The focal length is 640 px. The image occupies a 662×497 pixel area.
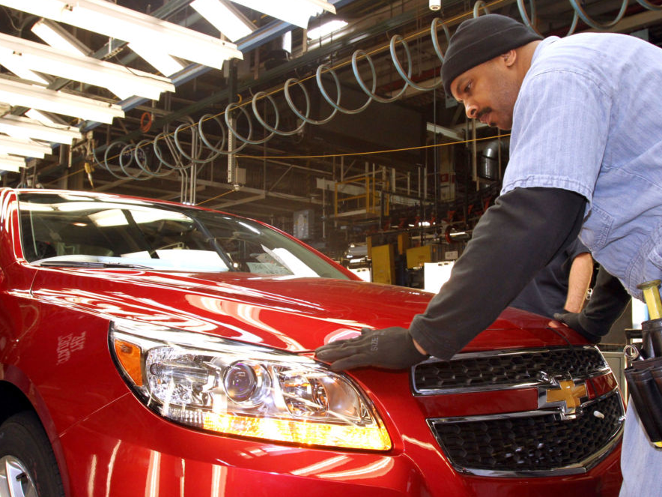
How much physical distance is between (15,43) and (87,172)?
14.2ft

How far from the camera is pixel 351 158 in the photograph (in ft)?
42.7

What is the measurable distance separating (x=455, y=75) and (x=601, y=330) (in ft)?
2.73

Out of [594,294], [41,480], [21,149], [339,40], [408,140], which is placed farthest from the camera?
[408,140]

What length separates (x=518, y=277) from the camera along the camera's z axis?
3.58 feet

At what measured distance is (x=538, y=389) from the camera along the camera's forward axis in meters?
1.37

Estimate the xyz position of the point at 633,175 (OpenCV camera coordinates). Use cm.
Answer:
(55, -13, 114)

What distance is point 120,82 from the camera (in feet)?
19.4

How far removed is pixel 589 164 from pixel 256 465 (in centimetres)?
78

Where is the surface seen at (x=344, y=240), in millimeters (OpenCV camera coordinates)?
(294, -168, 13275)

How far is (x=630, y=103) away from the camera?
1151mm

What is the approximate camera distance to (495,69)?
4.66 feet

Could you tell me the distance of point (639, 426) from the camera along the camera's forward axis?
1179mm

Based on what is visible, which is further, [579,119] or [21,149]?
[21,149]

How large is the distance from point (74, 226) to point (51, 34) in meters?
3.83

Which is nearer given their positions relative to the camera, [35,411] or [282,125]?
[35,411]

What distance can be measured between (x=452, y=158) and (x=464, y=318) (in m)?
11.7

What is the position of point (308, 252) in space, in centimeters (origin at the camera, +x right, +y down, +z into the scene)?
(-10, 2, 291)

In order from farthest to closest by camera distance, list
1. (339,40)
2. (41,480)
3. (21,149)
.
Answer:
(21,149), (339,40), (41,480)

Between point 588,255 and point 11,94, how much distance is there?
5.69 meters

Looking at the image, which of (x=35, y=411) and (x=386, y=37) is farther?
(x=386, y=37)

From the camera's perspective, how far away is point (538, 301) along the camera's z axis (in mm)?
3093

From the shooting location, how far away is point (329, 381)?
1.23 m
